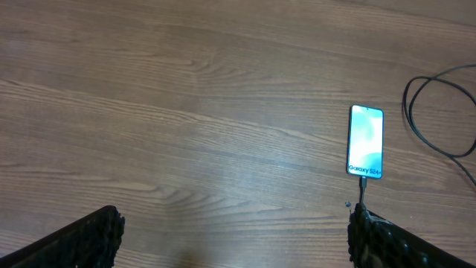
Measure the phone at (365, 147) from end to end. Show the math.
Physical span ≈ 15.7 cm
Endpoints: (364, 176), (367, 107)
Apparent span = √((367 - 364)² + (176 - 107)²) = 69 px
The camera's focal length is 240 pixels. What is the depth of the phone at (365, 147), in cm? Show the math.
Distance from the camera = focal length · physical span / apparent span = 240 · 15.7 / 69 = 54.6 cm
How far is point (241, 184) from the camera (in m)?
0.49
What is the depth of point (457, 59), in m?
0.61
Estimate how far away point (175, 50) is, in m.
0.55
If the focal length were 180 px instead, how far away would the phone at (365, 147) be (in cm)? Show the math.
Distance from the camera = focal length · physical span / apparent span = 180 · 15.7 / 69 = 41.0 cm
